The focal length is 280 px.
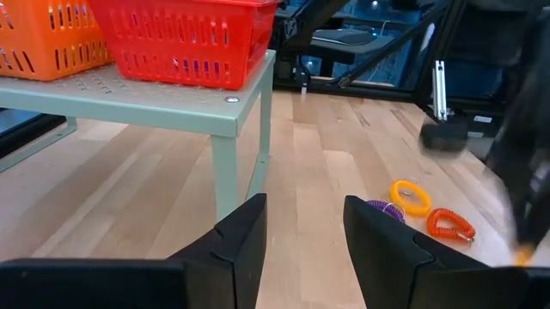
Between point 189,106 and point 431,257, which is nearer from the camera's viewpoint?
point 431,257

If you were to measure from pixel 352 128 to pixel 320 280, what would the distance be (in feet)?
1.315

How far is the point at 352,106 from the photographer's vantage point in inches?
28.49

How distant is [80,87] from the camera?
0.598 ft

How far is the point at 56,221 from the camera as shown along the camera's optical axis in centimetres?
29.4

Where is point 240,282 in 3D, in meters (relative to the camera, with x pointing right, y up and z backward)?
(-0.009, -0.029, -0.065)

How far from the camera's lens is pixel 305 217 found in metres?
0.327

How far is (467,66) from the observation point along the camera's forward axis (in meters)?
0.805

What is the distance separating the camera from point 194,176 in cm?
38.6

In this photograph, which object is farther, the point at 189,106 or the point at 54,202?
the point at 54,202

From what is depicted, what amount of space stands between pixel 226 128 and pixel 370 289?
0.115 metres

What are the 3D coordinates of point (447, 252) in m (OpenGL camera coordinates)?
(0.039, -0.022, -0.063)

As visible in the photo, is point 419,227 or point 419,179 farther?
point 419,179

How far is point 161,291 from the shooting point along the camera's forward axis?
3.7cm

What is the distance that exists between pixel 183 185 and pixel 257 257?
0.307 m

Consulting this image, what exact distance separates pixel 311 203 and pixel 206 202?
0.425ft

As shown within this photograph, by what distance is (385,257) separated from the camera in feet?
0.236

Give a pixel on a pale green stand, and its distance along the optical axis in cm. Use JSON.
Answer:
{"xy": [172, 99], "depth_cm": 17.7}
